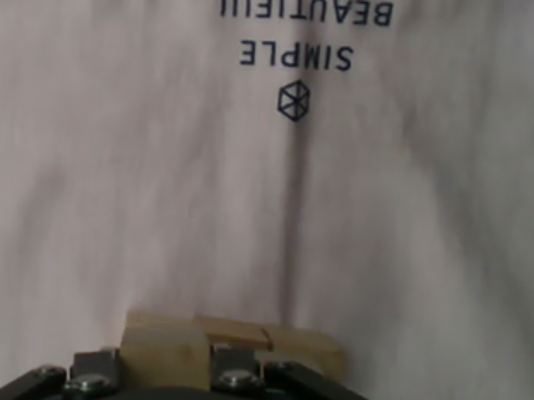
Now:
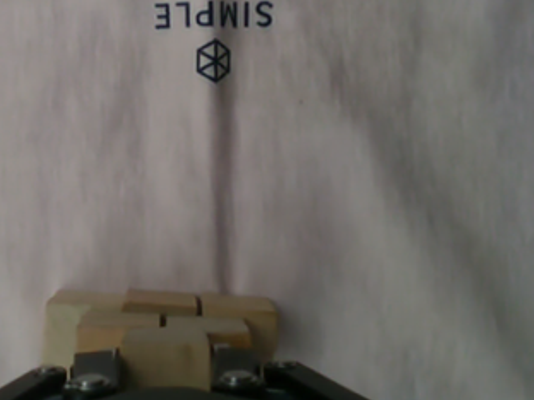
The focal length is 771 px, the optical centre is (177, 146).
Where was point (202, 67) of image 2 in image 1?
[283, 106]
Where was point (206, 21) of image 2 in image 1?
[291, 62]
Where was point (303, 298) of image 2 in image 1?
[360, 332]
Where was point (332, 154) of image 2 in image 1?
[398, 198]
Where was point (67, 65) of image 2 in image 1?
[153, 93]
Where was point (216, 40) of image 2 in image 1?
[299, 81]
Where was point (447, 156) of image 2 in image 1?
[505, 207]
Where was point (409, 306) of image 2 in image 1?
[458, 347]
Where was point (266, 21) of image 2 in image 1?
[345, 65]
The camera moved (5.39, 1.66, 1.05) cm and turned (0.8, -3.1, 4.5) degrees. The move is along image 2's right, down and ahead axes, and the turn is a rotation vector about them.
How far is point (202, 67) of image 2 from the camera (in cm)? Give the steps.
In image 1: (283, 106)
Lens distortion: small
With the camera's turn undone = (283, 106) rotated by (-0.8, 3.1, -4.5) degrees = (323, 107)
Shift in x = 323 - 202 = 121 px
Pixels from centre = 323 - 177 = 146 px
Depth = (focal length · move right - pixels from centre · move ahead) / shift = (771 · 5.39 - 146 · 1.05) / 121 = (4155.69 - 153.3) / 121 = 4002.39 / 121 = 33.1 cm
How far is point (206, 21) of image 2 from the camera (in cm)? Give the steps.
In image 1: (291, 62)
Lens distortion: small
With the camera's turn undone = (291, 62) rotated by (-0.8, 3.1, -4.5) degrees = (327, 62)
Shift in x = 327 - 206 = 121 px
Pixels from centre = 327 - 177 = 150 px
Depth = (focal length · move right - pixels from centre · move ahead) / shift = (771 · 5.39 - 150 · 1.05) / 121 = (4155.69 - 157.5) / 121 = 3998.19 / 121 = 33.0 cm
